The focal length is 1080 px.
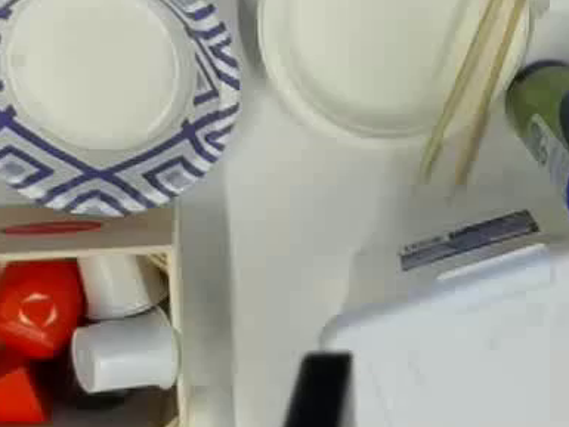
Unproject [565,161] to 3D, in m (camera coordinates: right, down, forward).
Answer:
(0.148, -0.028, 0.560)

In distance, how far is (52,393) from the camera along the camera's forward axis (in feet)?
2.273

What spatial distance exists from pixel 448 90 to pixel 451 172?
55 mm

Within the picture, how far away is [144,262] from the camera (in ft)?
2.143

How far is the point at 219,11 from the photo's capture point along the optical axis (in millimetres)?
624

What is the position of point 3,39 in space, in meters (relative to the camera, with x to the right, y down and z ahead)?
(-0.148, -0.093, 0.619)

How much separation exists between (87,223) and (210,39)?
134mm

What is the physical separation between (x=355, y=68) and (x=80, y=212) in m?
0.176

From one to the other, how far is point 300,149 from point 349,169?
0.033m

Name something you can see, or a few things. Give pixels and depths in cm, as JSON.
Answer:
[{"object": "plain round white plate", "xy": [358, 9], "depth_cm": 62.8}]

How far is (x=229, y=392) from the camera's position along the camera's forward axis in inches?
28.96

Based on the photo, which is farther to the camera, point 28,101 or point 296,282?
point 296,282

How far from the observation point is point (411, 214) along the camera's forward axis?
0.688 m

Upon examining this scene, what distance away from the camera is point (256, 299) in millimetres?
706

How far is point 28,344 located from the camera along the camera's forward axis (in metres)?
0.663

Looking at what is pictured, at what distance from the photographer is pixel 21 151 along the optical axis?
0.627m
